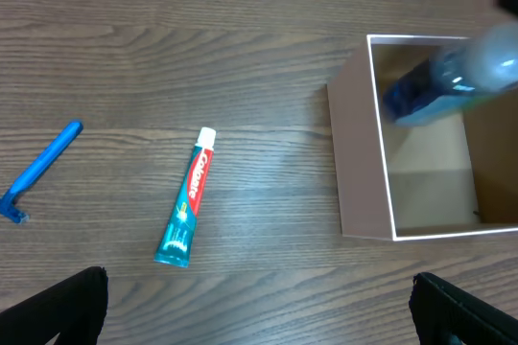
### If the two vertical halves of the frame changed places, would the toothpaste tube be found to the right of the centre line?
yes

### When adding a border on one side to centre the toothpaste tube, which side gets the border, left or right?
left

### Which gripper side, right or left, should face the bottle at column 476, row 68 for a sideways push, as the camera sees it?
right

### A stop to keep the bottle at column 476, row 68 from being shoved away by the gripper should go on which side of the bottle at column 476, row 68, left or right, in the camera's view?
right

